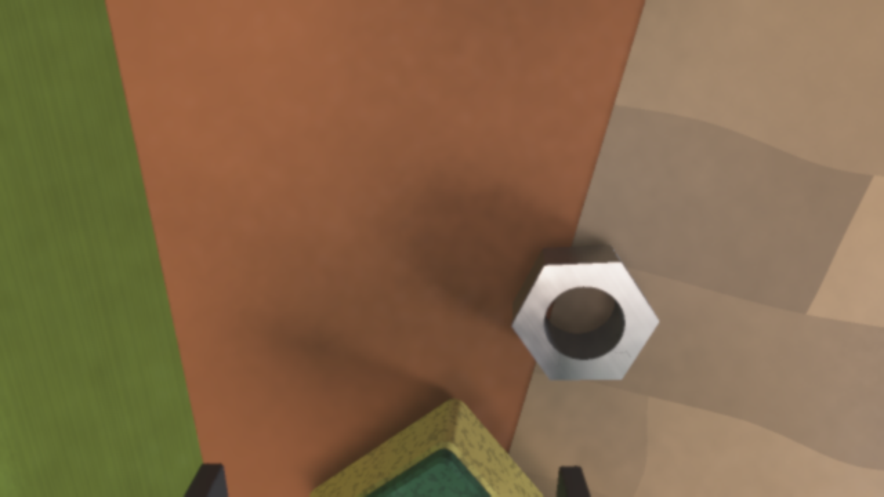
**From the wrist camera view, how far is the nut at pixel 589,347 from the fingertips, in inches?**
My estimate: 2.6in.

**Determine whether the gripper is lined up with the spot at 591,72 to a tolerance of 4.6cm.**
no

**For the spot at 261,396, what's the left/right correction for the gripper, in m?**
About 0.048m left, I think.

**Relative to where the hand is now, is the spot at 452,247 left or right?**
I'd say right.

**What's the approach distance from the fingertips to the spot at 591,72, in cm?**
The spot at 591,72 is 5.2cm ahead.

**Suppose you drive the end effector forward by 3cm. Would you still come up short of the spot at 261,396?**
yes

